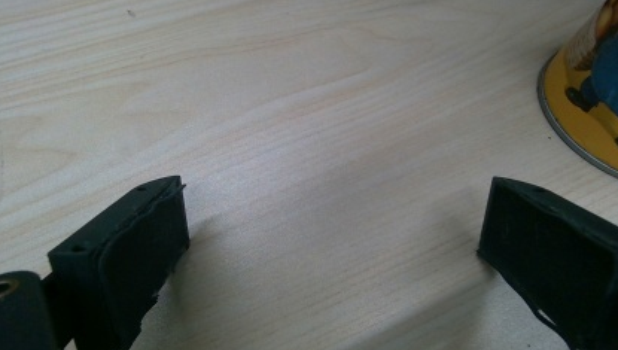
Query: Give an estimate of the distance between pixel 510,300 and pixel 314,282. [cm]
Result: Approximately 5.9 cm.
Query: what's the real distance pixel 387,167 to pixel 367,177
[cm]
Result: Approximately 0.9 cm.
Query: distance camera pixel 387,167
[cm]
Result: Approximately 11.6 cm.
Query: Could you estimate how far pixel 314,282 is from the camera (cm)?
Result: Approximately 9.8 cm.
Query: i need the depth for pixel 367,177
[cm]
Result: Approximately 11.4 cm.
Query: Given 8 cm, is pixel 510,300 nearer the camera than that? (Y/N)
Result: N.
